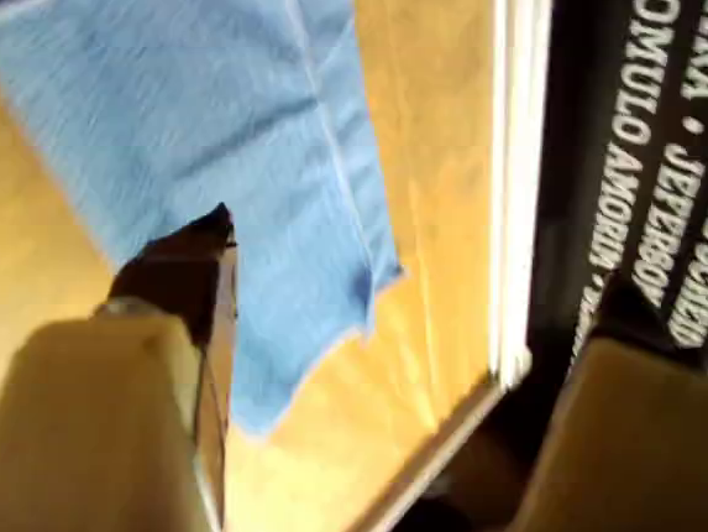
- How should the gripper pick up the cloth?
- Pinch a loose edge and lift gently
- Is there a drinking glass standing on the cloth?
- No, there is no drinking glass on the cloth.
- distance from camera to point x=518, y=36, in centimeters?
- 44.7 cm
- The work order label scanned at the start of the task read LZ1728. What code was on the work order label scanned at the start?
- LZ1728
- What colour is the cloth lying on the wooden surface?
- Light blue
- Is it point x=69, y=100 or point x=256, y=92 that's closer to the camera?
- point x=69, y=100
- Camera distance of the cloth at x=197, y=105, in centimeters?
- 28.3 cm
